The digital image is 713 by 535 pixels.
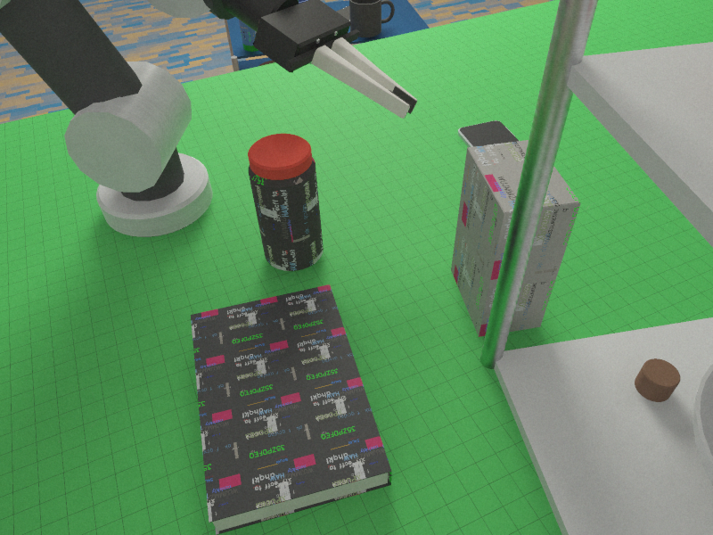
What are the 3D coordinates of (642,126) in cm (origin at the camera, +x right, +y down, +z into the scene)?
(13.8, -6.8, 27.3)

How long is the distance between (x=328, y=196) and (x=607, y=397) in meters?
0.395

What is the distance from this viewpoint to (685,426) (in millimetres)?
471

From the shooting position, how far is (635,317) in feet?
1.862

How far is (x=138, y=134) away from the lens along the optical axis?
577 mm

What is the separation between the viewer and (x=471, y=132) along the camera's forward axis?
2.614 ft

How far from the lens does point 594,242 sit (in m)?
0.645

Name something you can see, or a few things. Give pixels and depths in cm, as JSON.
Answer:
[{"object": "book", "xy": [282, 409], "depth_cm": 47.6}, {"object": "jar", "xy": [286, 201], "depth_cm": 54.9}, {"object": "box", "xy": [491, 228], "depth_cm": 47.6}, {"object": "cylinder", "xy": [657, 380], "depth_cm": 47.5}]

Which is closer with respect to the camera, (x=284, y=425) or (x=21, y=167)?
(x=284, y=425)

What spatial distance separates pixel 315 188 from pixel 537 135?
264 millimetres

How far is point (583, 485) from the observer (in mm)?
438

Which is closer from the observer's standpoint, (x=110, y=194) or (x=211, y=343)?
(x=211, y=343)

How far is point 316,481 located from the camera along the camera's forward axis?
0.431m

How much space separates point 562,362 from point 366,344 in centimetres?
18.3

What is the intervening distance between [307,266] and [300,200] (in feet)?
0.298

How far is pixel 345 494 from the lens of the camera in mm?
448

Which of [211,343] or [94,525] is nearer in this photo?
[94,525]

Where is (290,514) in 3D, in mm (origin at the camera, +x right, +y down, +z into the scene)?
(-52, 192, 441)
